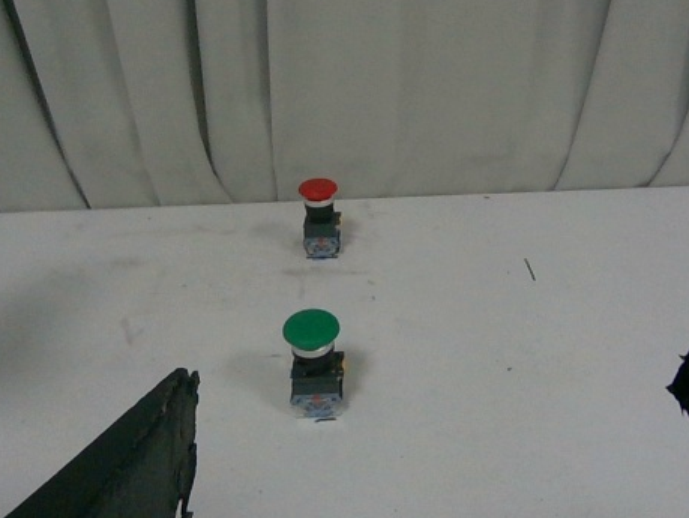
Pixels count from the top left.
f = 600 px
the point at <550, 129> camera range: 655 mm
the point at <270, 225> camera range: 680 mm
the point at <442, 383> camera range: 459 mm
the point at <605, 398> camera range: 437 mm
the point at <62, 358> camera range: 510 mm
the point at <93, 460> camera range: 78 mm
